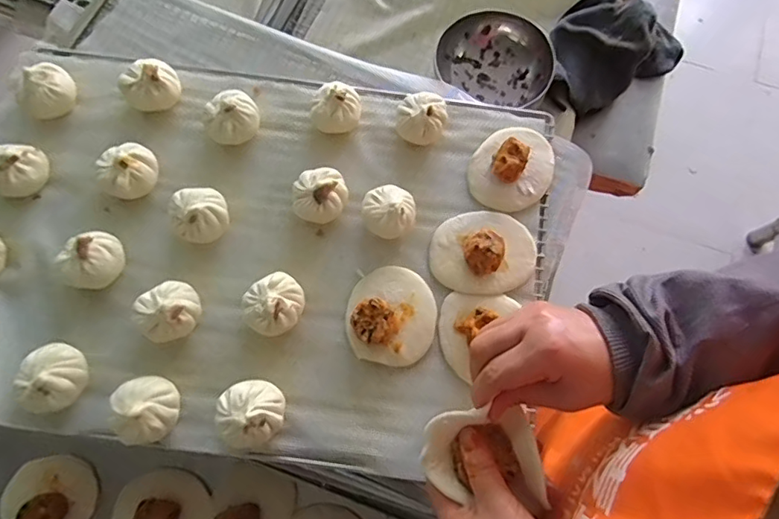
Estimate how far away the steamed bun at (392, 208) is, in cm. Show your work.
Endpoints: (388, 184), (388, 239)
Real size ≈ 5.6 cm
Size in the image = 239 − 184 = 55 px
Focal length ≈ 520 px
Distance = focal length × real size ÷ size in the image = 520 × 5.6 ÷ 55 = 52.9 cm
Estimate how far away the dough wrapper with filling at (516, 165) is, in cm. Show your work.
Endpoints: (467, 169), (554, 169)
Real size ≈ 9.3 cm
Size in the image = 554 − 467 = 87 px
Distance = focal length × real size ÷ size in the image = 520 × 9.3 ÷ 87 = 55.6 cm
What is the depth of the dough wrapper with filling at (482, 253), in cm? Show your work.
Endpoints: (428, 253), (537, 253)
Real size ≈ 11.0 cm
Size in the image = 537 − 428 = 109 px
Distance = focal length × real size ÷ size in the image = 520 × 11.0 ÷ 109 = 52.5 cm
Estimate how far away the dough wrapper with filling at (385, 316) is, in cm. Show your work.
Endpoints: (393, 265), (393, 367)
Real size ≈ 9.9 cm
Size in the image = 367 − 265 = 102 px
Distance = focal length × real size ÷ size in the image = 520 × 9.9 ÷ 102 = 50.5 cm
